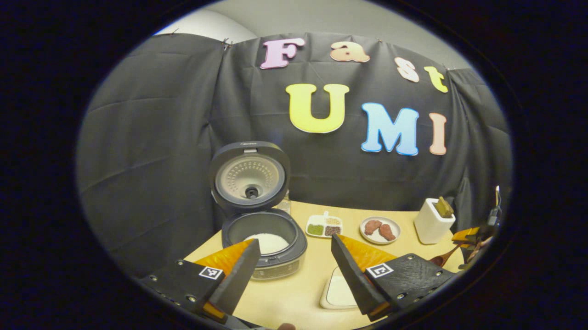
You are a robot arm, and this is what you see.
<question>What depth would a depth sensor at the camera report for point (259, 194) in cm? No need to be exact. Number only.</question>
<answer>47</answer>
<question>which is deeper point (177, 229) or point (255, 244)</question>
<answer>point (177, 229)</answer>
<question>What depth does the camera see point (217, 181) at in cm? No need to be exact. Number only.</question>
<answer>38</answer>
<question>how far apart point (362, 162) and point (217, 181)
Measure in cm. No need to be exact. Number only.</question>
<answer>68</answer>
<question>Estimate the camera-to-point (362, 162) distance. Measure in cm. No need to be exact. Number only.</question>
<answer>73</answer>
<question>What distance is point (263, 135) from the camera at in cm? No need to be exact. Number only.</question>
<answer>81</answer>
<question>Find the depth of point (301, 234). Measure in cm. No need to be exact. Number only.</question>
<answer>38</answer>
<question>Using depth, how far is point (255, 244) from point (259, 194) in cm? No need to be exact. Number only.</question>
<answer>35</answer>
